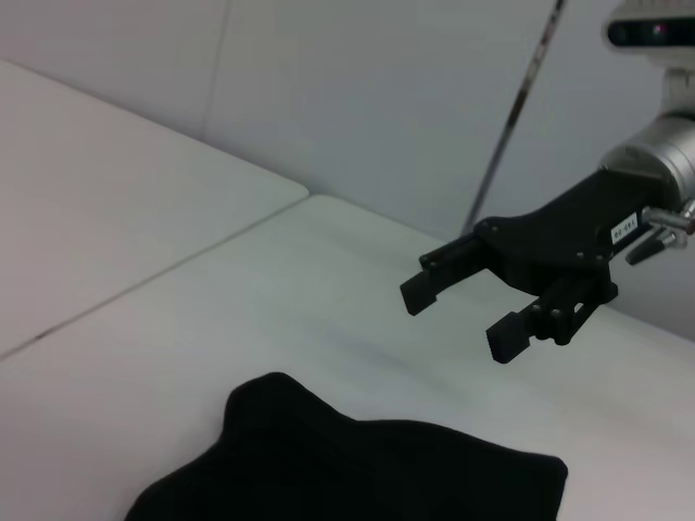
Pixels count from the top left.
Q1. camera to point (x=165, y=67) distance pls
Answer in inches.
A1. 35 inches.

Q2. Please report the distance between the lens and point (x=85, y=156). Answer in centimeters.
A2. 73 centimeters.

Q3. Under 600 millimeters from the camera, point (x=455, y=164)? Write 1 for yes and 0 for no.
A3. 0

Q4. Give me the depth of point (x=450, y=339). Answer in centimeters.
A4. 60 centimeters.

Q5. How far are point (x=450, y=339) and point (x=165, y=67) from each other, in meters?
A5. 0.54 meters.

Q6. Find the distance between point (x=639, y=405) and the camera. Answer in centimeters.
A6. 58 centimeters.

